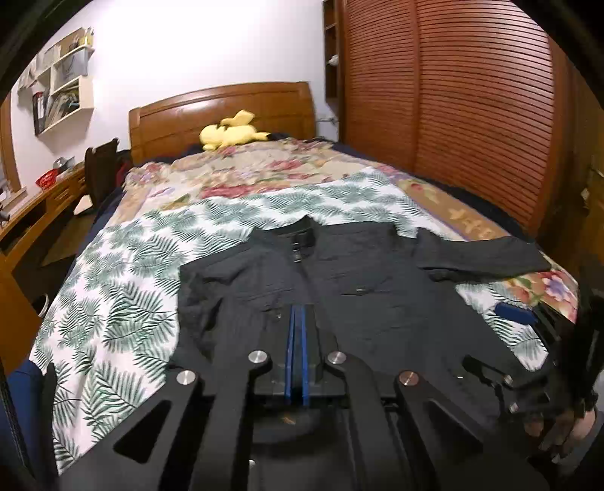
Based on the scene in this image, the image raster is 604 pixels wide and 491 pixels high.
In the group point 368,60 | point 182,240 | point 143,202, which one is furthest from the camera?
point 368,60

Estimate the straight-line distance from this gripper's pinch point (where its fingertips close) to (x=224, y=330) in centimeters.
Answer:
26.1

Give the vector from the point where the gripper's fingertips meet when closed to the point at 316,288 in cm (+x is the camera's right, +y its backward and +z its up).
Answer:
(3.0, -29.2, -3.3)

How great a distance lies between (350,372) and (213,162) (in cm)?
141.1

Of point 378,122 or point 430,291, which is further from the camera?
point 378,122

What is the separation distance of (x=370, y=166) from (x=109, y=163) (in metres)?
1.410

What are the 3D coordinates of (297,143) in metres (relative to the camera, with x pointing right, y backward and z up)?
(-0.021, -1.497, 0.753)

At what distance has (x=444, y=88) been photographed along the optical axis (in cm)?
64.9

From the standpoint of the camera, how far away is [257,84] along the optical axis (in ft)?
4.691

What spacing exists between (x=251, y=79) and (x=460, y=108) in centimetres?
151.2

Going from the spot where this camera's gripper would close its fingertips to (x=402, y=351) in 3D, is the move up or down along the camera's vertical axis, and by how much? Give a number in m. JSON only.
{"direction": "down", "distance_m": 0.110}

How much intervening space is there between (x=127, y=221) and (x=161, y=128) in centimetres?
102.4

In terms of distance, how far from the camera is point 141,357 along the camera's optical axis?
29.2cm

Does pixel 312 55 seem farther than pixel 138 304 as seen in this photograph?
Yes

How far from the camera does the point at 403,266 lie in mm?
442

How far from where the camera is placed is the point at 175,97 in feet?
4.128

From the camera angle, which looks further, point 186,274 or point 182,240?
point 182,240

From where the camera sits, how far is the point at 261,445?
0.652 feet

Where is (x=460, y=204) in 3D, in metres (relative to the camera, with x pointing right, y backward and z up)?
(0.529, -0.626, 0.157)

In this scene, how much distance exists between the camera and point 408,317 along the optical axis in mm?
348

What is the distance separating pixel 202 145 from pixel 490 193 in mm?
1621

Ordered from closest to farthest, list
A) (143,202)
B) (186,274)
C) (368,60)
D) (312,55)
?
1. (186,274)
2. (143,202)
3. (368,60)
4. (312,55)

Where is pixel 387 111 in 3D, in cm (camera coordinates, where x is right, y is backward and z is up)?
(48.2, -105.0, 77.0)

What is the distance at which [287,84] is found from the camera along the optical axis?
1.506 m

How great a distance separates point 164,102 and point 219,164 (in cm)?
79.6

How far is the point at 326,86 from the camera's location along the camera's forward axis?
162.9cm

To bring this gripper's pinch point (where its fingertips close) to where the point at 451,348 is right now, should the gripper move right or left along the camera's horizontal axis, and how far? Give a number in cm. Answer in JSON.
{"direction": "right", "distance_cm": 23.1}
